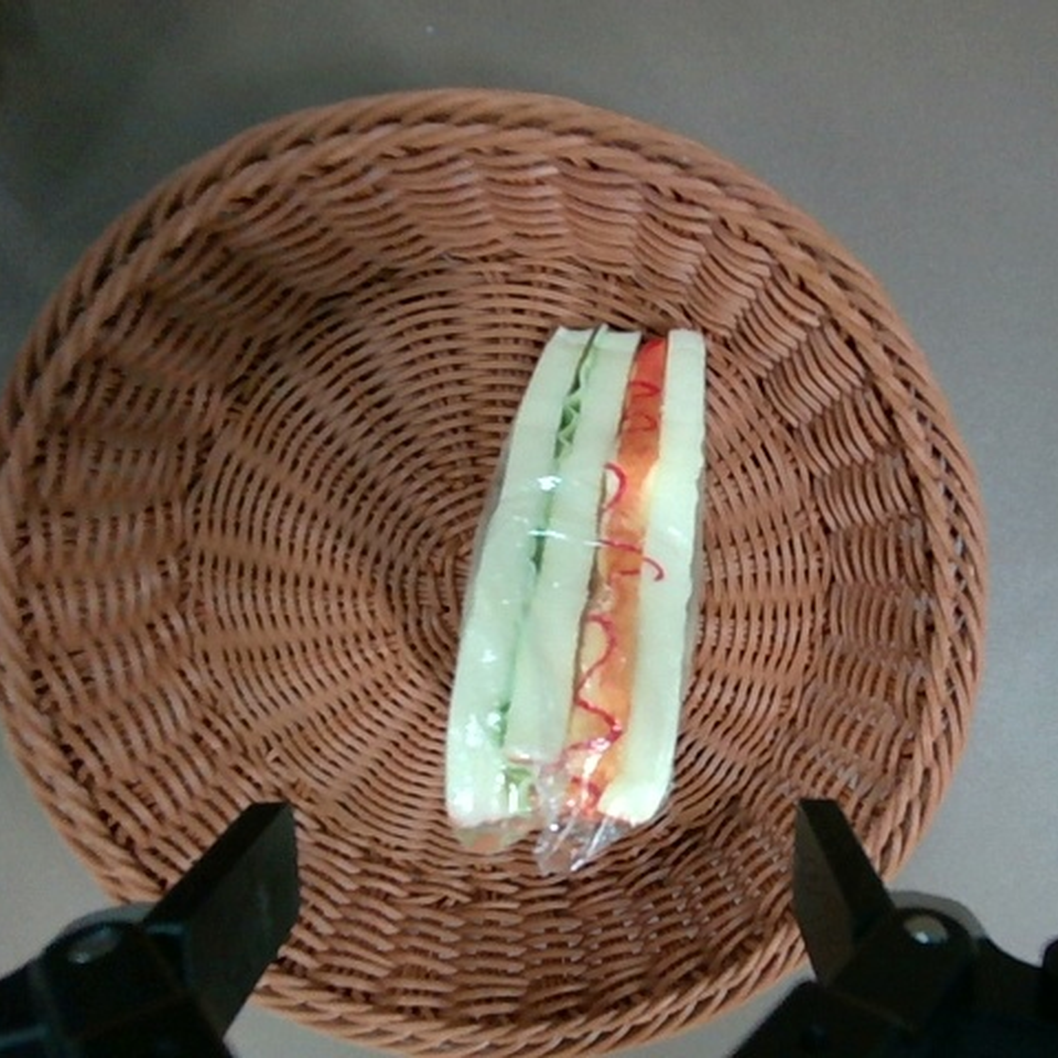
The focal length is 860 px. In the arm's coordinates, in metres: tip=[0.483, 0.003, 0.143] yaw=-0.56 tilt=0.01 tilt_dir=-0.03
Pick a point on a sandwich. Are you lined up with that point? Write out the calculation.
Sandwich: at (587, 585)
Spot straight below the gripper: (596, 784)
Gap right in the image ≈ -0.003 m
Gap up in the image ≈ 0.036 m
Image right, in the arm's axes = (cos(yaw), sin(yaw)) = (cos(-0.56), sin(-0.56)) = (0.847, -0.531)
Image up, in the arm's axes = (-sin(yaw), cos(yaw)) = (0.531, 0.847)
Move = gap right × image right + gap up × image up = -0.003 × (0.847, -0.531) + 0.036 × (0.531, 0.847) = (0.017, 0.032) m
Goal = tip + move = (0.483, 0.003) + (0.017, 0.032) = (0.500, 0.035) m
Distance to move = √(0.017² + 0.032²) = 0.036 m
Lined up (within 0.02 m)? 0.036 ≥ 0.02, so no
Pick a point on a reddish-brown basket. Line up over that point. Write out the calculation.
Reddish-brown basket: at (168, 439)
Spot straight below the gripper: (596, 784)
Gap right in the image ≈ -0.140 m
Gap up in the image ≈ 0.068 m
Image right, in the arm's axes = (cos(yaw), sin(yaw)) = (cos(-0.56), sin(-0.56)) = (0.847, -0.531)
Image up, in the arm's axes = (-sin(yaw), cos(yaw)) = (0.531, 0.847)
Move = gap right × image right + gap up × image up = -0.140 × (0.847, -0.531) + 0.068 × (0.531, 0.847) = (-0.082, 0.132) m
Goal = tip + move = (0.483, 0.003) + (-0.082, 0.132) = (0.401, 0.135) m
Distance to move = √((-0.082)² + 0.132²) = 0.155 m
Already lined up (within 0.02 m)? 0.155 ≥ 0.02, so no
